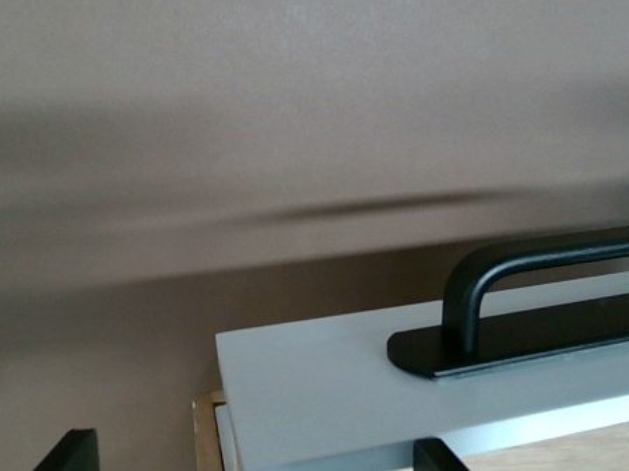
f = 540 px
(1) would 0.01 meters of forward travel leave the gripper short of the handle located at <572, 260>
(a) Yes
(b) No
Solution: (a)
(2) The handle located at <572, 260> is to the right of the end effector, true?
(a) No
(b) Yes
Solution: (b)
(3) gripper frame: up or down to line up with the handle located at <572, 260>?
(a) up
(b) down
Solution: (a)
